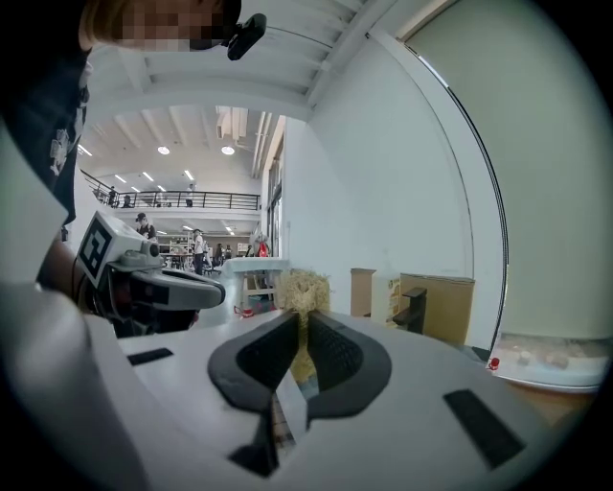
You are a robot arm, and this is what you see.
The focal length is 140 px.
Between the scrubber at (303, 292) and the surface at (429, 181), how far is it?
about 632 millimeters
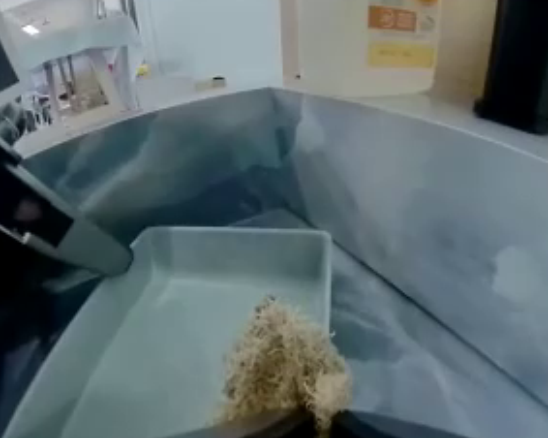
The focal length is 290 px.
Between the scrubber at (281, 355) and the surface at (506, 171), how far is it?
about 131 millimeters
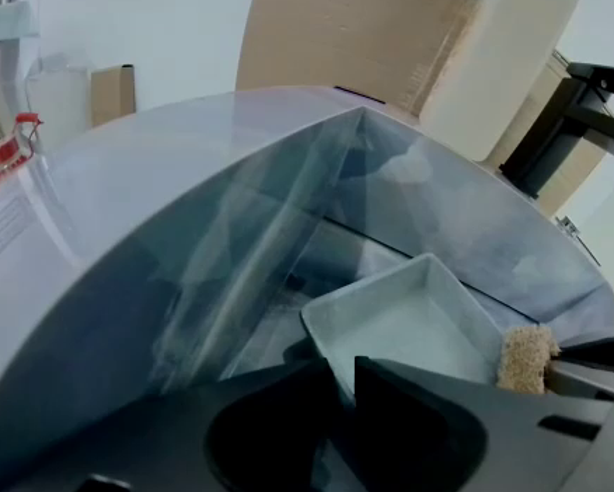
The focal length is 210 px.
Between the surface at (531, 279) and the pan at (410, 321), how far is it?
about 194 millimeters
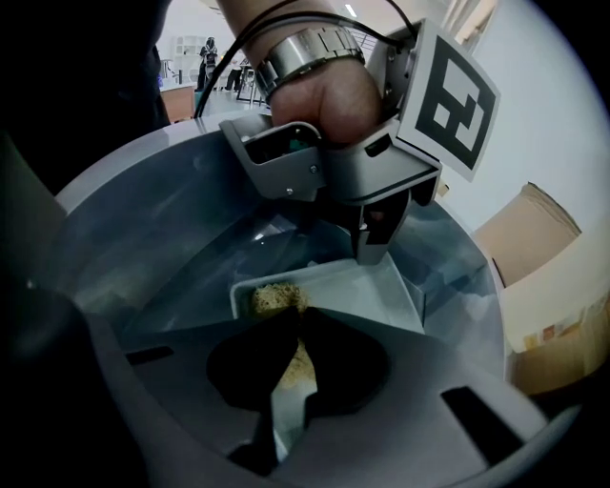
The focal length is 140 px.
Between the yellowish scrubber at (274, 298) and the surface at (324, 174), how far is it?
about 103 millimeters
